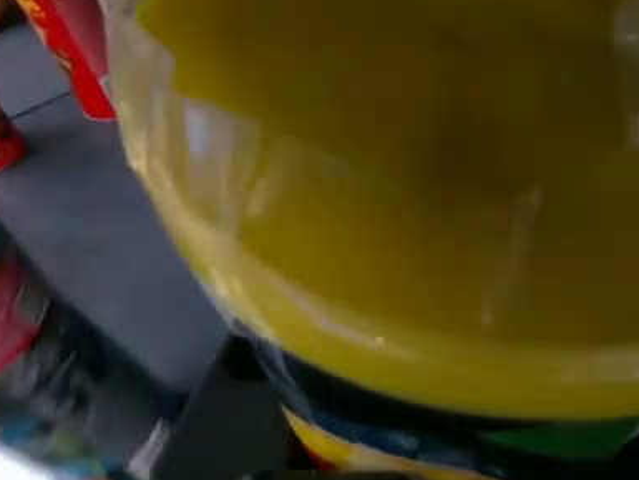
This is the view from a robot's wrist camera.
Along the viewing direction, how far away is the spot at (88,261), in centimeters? 42.5 cm from the camera.
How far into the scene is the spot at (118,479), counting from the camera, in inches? Somewhere near 10.7 in.
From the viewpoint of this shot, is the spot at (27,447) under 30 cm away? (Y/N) Y
